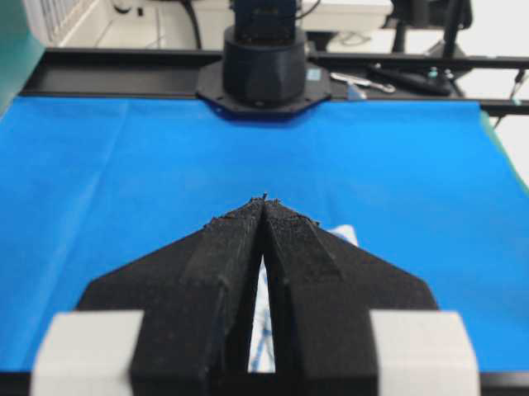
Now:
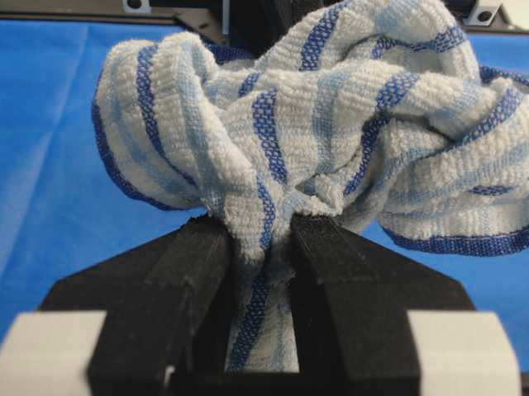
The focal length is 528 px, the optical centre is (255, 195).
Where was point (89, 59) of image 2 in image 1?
[129, 123]
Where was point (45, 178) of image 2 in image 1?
[96, 201]
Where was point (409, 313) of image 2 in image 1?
on the gripper
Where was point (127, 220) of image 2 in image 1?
[160, 228]
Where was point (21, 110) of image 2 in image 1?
[77, 157]
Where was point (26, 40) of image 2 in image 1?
[80, 111]
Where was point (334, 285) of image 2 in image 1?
on the gripper
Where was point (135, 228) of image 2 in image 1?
[166, 233]
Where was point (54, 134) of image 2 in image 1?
[102, 172]
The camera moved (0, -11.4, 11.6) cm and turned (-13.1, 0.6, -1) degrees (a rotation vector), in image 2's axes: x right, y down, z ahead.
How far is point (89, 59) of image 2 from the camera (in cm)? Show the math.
Same point in image 1: (129, 123)
Lens distortion: small
With the camera's turn undone = (129, 123) rotated by (13.1, -0.6, 1) degrees = (118, -9)
Parallax in y = -9 − 59 = -68 px
Pixels from centre = -9 − 195 = -204 px
Depth = (focal length × move down − pixels from centre × move ahead) / parallax = (528 × (-11.4) − (-204) × 11.6) / (-68) = (-6019.2 − (-2366.4)) / (-68) = -3652.8 / (-68) = 53.7 cm
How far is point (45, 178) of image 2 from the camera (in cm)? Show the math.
Same point in image 1: (96, 201)
Lens distortion: small
With the camera's turn undone = (96, 201) rotated by (13.1, -0.6, 1) degrees = (87, 75)
Parallax in y = 75 − 178 = -103 px
Pixels from centre = 75 − 195 = -120 px
Depth = (focal length × move down − pixels from centre × move ahead) / parallax = (528 × (-11.4) − (-120) × 11.6) / (-103) = (-6019.2 − (-1392)) / (-103) = -4627.2 / (-103) = 44.9 cm
